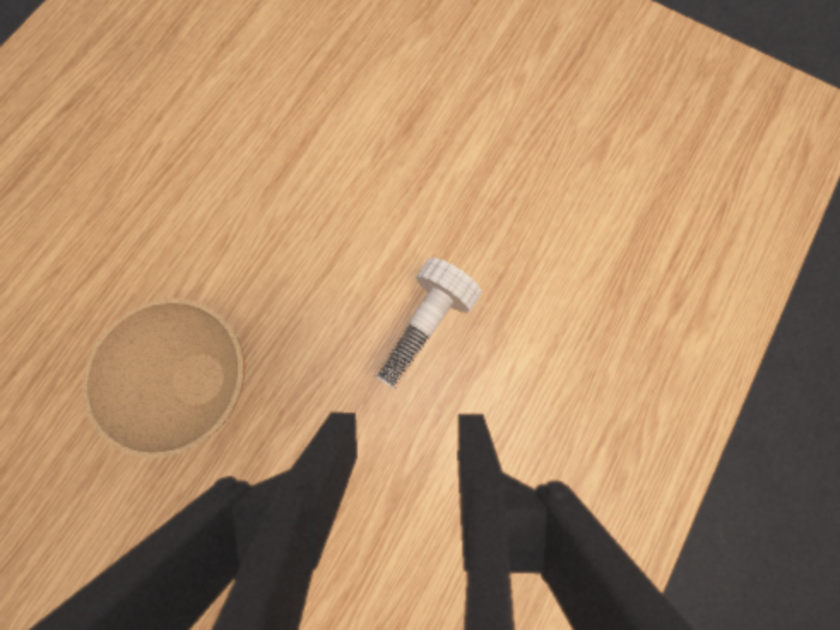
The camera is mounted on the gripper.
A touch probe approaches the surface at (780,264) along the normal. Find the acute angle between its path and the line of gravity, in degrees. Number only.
0

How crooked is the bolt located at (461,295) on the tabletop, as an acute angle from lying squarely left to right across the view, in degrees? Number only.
57

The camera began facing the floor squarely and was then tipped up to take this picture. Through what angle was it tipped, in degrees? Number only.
12

